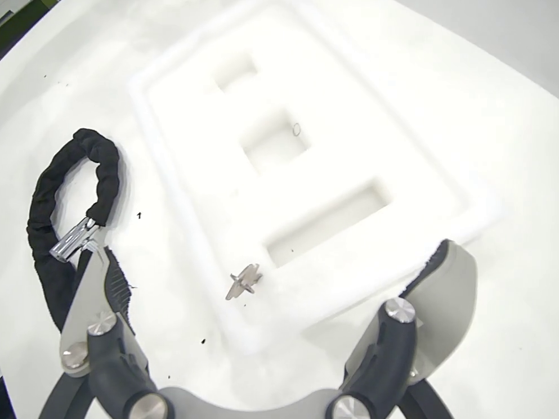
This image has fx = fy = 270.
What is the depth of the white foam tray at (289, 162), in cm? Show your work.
Real size ≈ 21.2 cm
Edge pixels: (181, 226), (400, 92)
Size in pixels = √((400 - 181)² + (226 - 92)²) = 257 px
Distance = focal length × real size / size in pixels = 270 × 21.2 / 257 = 22.3 cm
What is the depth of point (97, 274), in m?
0.10
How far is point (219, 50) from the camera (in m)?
0.27
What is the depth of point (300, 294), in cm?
19.3
